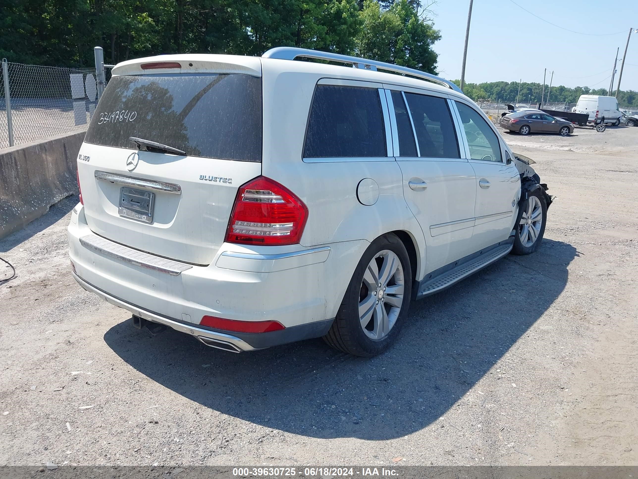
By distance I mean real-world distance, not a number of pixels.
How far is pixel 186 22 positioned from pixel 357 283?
105 feet

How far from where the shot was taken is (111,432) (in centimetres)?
292

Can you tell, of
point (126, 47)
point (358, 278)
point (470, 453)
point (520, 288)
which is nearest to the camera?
point (470, 453)

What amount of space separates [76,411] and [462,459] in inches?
86.9

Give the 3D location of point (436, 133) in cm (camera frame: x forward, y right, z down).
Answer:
(445, 98, -89)

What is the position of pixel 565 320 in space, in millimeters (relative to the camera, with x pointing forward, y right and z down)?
(4730, 2197, 720)

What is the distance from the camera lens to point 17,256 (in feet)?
19.0

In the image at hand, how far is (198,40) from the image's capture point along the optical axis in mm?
31812

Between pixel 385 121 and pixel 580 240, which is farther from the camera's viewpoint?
pixel 580 240

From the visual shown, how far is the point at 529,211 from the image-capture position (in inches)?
254

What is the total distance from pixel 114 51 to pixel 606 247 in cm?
2785

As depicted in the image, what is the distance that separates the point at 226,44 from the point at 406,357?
30347mm

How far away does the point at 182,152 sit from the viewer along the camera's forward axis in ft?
10.1

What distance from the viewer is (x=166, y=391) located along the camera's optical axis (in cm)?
334

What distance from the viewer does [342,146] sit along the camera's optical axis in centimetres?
342

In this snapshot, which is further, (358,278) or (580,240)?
(580,240)

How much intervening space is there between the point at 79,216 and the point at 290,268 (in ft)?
5.91

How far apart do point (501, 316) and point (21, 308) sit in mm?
4188

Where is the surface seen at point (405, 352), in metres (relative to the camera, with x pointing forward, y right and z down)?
(4.00, 0.65, 0.85)

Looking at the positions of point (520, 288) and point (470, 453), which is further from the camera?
point (520, 288)

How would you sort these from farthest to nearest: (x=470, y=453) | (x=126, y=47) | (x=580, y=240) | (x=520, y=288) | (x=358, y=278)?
(x=126, y=47), (x=580, y=240), (x=520, y=288), (x=358, y=278), (x=470, y=453)

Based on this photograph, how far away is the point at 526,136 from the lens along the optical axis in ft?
103

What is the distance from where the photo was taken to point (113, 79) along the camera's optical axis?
378 centimetres
